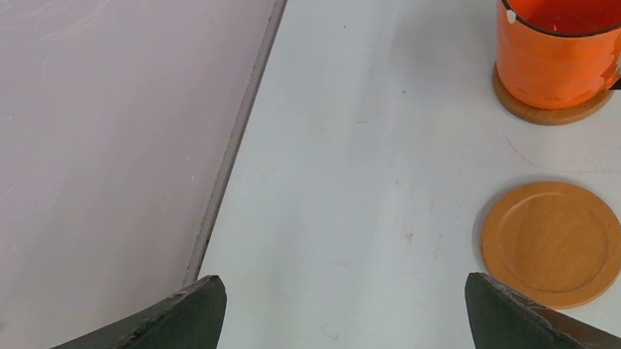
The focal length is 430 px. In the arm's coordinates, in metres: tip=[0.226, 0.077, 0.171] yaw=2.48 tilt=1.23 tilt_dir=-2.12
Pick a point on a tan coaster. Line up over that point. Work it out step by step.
Tan coaster: at (553, 235)
Spot straight below the gripper: (414, 334)
Error right in the image ≈ 0.097 m
Error up in the image ≈ 0.062 m
Image right, in the arm's axes = (cos(yaw), sin(yaw)) = (cos(2.48), sin(2.48)) = (-0.789, 0.614)
Image up, in the arm's axes = (-sin(yaw), cos(yaw)) = (-0.614, -0.789)
Move = error right * image right + error up * image up = 0.097 * (-0.789, 0.614) + 0.062 * (-0.614, -0.789) = (-0.115, 0.011) m
New position = tip + move = (0.226, 0.077) + (-0.115, 0.011) = (0.111, 0.088) m
Distance to move = sqrt((-0.115)^2 + 0.011^2) = 0.116 m
Already lined up (within 0.02 m)? 0.116 >= 0.02, so no
